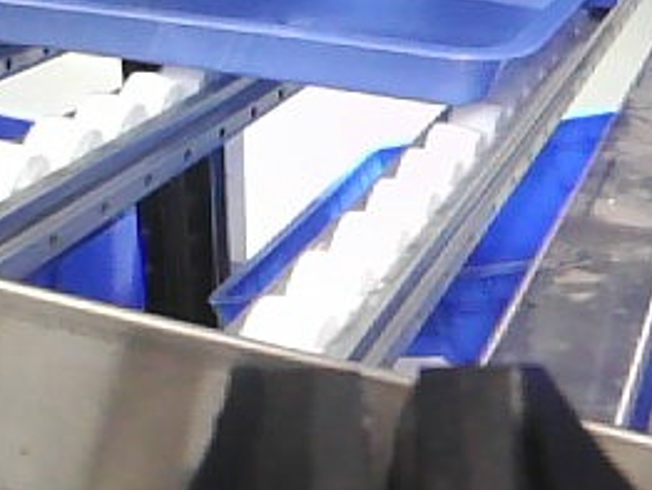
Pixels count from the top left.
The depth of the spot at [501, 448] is 3.9 inches.
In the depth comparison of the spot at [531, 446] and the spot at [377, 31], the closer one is the spot at [531, 446].
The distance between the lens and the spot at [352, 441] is 3.9 inches.
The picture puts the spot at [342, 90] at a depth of 21.5 inches.
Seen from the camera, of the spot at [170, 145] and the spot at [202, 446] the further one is the spot at [170, 145].
